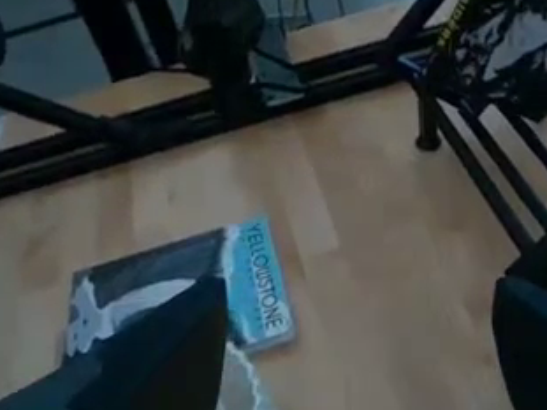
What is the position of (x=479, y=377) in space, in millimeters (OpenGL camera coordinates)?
(172, -144, -466)

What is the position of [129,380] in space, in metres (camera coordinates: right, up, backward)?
(-0.017, -0.020, -0.067)

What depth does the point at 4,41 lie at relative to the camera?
51.59 inches

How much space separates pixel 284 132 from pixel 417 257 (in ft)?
0.83

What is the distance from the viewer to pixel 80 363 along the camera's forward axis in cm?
7.2

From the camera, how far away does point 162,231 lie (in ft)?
2.13

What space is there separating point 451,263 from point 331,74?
0.33 m

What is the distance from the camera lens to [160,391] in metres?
0.07

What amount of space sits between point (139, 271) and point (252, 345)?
0.16 m

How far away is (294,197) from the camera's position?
64.4 centimetres

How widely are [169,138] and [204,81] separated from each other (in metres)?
0.13

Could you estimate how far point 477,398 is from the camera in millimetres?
455

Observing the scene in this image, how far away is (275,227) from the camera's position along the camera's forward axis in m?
0.62

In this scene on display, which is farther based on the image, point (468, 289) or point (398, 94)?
point (398, 94)

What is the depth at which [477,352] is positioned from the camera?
0.48 m

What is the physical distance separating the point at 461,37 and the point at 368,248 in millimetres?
220

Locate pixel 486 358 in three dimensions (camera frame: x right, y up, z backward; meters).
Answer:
(0.181, -0.130, -0.475)

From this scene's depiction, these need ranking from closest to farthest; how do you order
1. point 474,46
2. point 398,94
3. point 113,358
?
point 113,358
point 474,46
point 398,94

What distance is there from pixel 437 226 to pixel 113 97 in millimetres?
512

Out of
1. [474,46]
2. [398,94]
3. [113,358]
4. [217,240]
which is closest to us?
[113,358]

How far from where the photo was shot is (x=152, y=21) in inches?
40.58

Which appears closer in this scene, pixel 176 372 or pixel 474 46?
pixel 176 372

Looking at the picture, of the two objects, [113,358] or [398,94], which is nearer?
[113,358]
